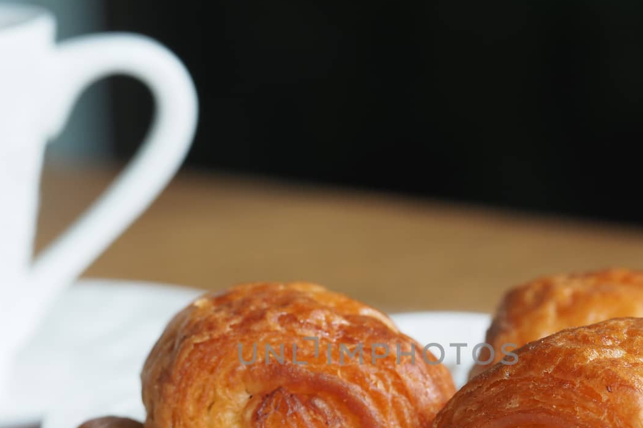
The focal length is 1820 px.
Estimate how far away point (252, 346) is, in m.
0.315
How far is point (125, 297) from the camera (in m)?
0.445
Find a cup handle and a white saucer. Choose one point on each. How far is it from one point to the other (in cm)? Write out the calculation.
Cup handle: pixel (142, 166), depth ≈ 42.6 cm
White saucer: pixel (64, 358), depth ≈ 41.8 cm
Gap in the image plane ≈ 4.8 cm
Depth gap = 42.6 - 41.8 = 0.8 cm
Straight-line distance = √(gap in the image plane² + depth gap²) = √(4.8² + 0.8²) = 4.9 cm
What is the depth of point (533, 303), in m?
0.350
